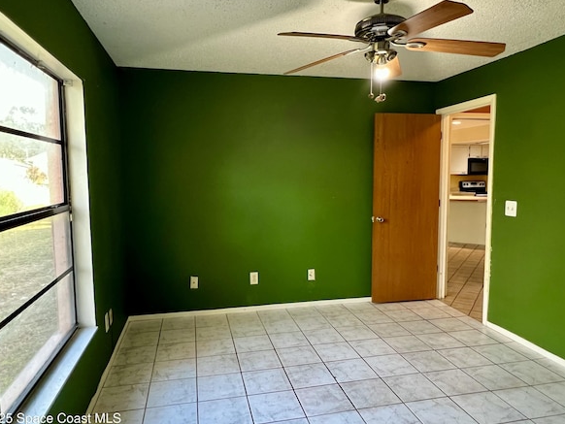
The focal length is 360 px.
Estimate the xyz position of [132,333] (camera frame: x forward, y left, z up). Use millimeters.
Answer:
(3264, 1334, -1078)

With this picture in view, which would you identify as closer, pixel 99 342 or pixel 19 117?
pixel 19 117

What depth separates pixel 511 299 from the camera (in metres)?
3.15

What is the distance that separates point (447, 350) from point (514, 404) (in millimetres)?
695

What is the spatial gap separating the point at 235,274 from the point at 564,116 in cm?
304

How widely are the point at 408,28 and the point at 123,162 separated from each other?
271 cm

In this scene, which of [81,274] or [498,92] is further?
[498,92]

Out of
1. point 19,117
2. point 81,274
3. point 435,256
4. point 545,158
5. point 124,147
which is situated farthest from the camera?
point 435,256

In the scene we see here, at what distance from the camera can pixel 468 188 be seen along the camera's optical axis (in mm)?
7662

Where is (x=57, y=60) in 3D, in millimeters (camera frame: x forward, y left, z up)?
(1827, 1131, 763)

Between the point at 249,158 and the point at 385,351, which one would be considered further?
the point at 249,158

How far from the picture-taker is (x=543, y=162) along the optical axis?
2.80 m

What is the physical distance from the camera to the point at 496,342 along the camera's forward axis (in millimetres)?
3088

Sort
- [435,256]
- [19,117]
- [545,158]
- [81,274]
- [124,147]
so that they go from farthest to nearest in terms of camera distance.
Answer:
[435,256] > [124,147] > [545,158] > [81,274] > [19,117]

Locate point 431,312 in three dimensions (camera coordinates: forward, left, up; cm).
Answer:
(373, -152, -103)

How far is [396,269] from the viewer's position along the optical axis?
13.0ft

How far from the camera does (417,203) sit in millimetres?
3956

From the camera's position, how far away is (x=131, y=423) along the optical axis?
2.07 metres

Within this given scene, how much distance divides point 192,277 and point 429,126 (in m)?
2.94

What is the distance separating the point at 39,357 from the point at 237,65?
2.65 metres

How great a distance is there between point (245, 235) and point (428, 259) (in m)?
2.04

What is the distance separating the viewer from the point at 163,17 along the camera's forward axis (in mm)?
2275

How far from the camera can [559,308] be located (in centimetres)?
271
